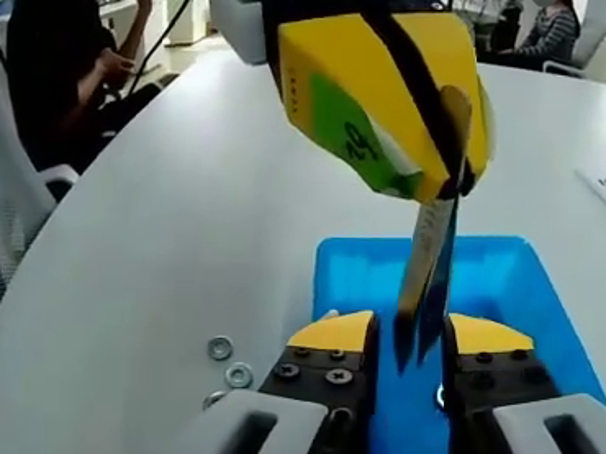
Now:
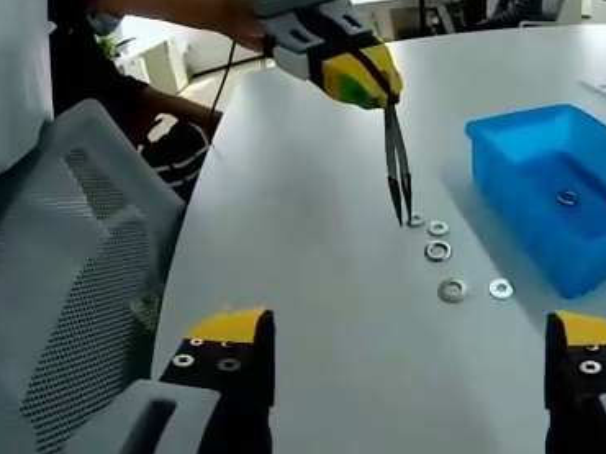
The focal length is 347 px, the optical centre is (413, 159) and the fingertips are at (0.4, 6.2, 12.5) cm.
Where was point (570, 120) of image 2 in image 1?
[513, 263]
